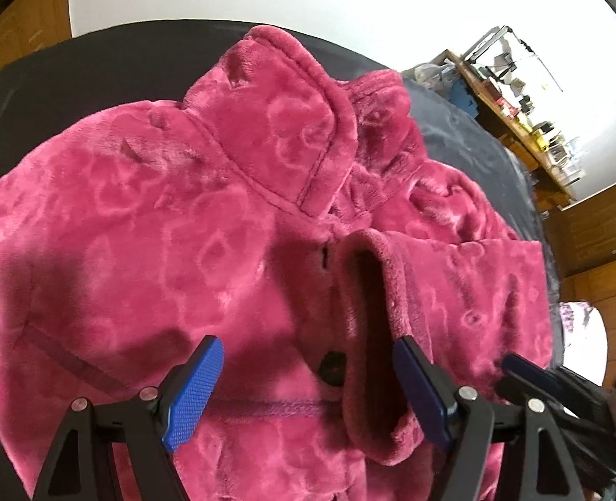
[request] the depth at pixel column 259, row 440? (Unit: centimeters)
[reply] 11cm
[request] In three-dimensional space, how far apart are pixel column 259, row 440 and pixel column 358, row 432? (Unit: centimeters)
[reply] 5cm
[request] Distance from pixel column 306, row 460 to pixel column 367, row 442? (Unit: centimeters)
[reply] 4cm
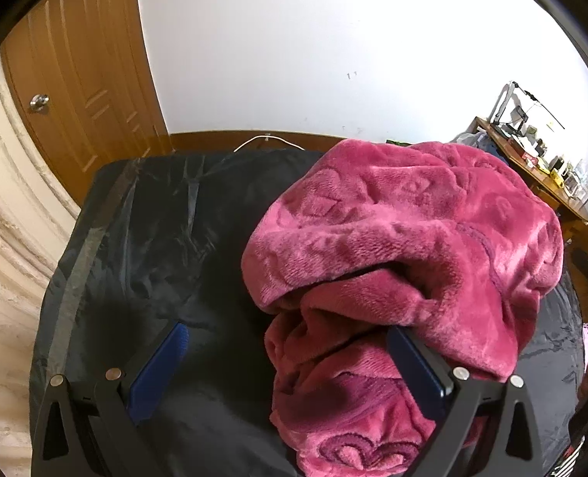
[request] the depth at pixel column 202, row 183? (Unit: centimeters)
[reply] 29cm
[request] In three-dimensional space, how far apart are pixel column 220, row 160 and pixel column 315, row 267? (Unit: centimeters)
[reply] 26cm
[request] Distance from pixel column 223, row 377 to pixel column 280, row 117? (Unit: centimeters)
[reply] 119cm
